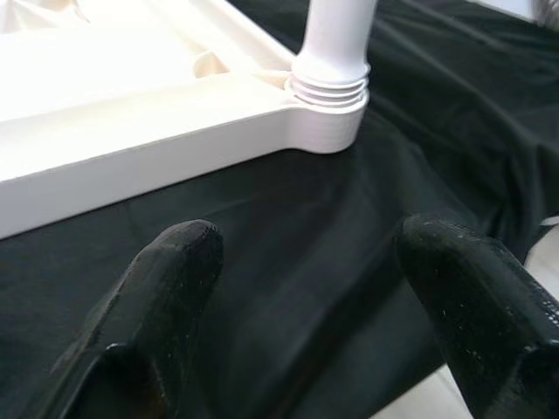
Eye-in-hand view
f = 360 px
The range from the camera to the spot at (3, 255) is 16 cm.
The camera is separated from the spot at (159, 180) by 19 cm.
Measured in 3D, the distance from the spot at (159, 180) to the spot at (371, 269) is 12 cm.
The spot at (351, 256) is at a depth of 18 cm.
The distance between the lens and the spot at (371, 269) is 18 cm.
